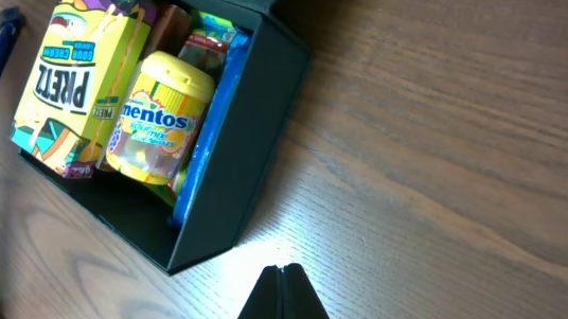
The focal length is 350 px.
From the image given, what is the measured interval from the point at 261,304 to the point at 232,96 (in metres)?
0.157

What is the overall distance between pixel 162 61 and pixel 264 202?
0.134 metres

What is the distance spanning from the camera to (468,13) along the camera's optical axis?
8.88 inches

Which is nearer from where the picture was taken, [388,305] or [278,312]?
[278,312]

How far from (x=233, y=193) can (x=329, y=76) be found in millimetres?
114

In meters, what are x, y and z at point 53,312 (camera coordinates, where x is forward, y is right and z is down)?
(0.407, -0.281, 0.186)

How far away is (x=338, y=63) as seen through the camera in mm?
261

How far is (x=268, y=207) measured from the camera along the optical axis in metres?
0.286

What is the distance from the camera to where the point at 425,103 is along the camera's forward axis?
236 mm

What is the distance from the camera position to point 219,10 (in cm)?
24.1

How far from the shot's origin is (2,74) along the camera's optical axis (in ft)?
1.469

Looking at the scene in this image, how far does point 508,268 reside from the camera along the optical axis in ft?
0.709

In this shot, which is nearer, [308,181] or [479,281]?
[479,281]

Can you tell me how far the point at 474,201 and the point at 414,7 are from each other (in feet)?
0.450

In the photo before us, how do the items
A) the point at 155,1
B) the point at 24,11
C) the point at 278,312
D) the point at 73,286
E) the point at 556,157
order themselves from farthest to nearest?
1. the point at 24,11
2. the point at 73,286
3. the point at 155,1
4. the point at 556,157
5. the point at 278,312

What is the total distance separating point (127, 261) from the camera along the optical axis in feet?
1.161

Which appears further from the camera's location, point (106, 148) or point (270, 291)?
point (106, 148)

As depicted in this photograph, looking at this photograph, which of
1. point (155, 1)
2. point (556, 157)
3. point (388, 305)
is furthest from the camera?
point (155, 1)

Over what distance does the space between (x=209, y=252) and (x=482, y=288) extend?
192 mm

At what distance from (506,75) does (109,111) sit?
280 mm

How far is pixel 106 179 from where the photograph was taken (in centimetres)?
31.8

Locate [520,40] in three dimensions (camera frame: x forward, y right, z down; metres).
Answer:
(0.214, 0.146, -0.073)

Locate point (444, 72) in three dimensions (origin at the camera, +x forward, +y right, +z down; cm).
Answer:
(23.2, 10.7, -5.8)
